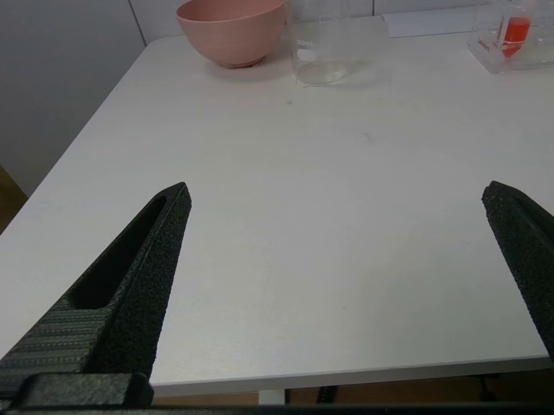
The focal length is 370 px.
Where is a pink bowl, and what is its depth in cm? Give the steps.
Position in the image: (233, 27)
Edge pixels: (184, 34), (281, 34)
Apparent size = 281 - 184 = 97 px
Actual size ≈ 12.4 cm
Depth = focal length × actual size / apparent size = 370 × 12.4 / 97 = 47.3 cm
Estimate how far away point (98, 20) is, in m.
0.628
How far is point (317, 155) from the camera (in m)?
0.352
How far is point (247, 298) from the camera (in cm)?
25.0
